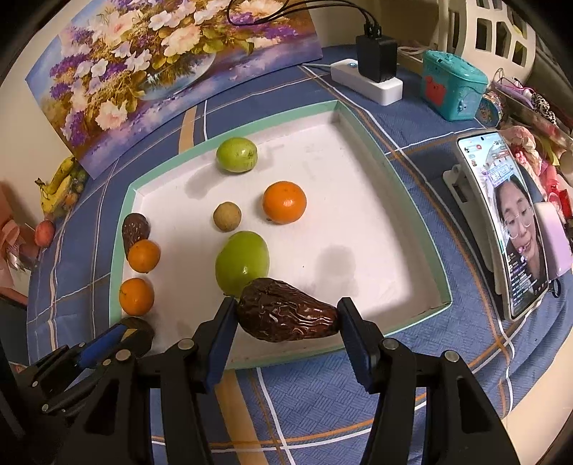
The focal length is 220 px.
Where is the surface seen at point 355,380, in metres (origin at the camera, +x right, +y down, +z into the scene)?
(0.050, 0.095, 0.128)

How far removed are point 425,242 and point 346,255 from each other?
0.063m

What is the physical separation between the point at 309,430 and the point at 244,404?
55 millimetres

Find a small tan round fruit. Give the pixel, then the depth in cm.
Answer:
(226, 215), 18.3 cm

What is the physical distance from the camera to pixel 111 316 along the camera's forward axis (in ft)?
0.547

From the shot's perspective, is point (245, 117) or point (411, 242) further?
point (245, 117)

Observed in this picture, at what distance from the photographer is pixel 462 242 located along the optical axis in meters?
0.144

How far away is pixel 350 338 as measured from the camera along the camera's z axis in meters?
0.088

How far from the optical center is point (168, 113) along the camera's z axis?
333 millimetres

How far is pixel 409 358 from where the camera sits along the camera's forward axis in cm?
6.2

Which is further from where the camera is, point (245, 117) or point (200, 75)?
point (200, 75)

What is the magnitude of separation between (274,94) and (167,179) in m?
0.206

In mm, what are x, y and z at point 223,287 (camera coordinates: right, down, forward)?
(-44, 30, 151)

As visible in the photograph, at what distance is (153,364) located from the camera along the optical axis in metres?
0.063

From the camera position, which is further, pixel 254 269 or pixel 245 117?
pixel 245 117

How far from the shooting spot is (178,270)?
0.197 meters

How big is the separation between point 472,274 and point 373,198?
0.368ft

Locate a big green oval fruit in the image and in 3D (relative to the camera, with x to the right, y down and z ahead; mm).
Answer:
(241, 264), at (-29, 12, 145)

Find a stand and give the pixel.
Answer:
(477, 218)

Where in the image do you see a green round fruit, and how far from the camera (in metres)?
(236,155), 0.199 metres

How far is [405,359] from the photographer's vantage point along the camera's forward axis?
2.45 inches
